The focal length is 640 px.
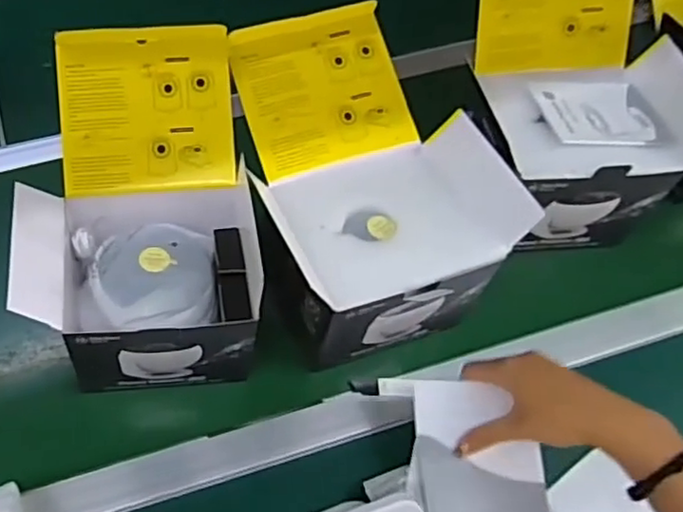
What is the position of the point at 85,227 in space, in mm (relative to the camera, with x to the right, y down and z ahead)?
(-254, -29, 597)

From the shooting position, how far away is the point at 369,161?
0.661 metres

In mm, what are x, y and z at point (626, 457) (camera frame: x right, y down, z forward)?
(195, 144, 517)

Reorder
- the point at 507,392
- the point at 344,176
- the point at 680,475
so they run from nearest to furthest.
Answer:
the point at 680,475, the point at 507,392, the point at 344,176

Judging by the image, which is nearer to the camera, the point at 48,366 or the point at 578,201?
the point at 48,366

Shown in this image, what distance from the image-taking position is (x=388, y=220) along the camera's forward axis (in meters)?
0.634

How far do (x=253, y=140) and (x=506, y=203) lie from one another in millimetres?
241

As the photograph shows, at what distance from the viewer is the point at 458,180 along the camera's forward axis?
2.160 feet

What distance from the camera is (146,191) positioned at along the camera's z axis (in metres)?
0.601

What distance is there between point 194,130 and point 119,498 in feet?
1.181

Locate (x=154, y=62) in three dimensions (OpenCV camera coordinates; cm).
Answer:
(-18.1, -18.8, 59.6)

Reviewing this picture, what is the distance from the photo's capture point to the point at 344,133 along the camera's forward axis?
0.661 m

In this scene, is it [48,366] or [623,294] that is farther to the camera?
[623,294]

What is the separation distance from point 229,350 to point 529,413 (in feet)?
0.822

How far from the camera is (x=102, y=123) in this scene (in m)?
0.585

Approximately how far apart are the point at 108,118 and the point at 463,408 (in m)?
0.418

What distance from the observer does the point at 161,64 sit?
1.961ft

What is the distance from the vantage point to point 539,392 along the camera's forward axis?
56.6 centimetres

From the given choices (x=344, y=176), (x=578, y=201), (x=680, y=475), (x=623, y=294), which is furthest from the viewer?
(x=623, y=294)

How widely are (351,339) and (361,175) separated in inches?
6.41

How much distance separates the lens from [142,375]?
58.5cm

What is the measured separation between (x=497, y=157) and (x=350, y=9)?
210 millimetres
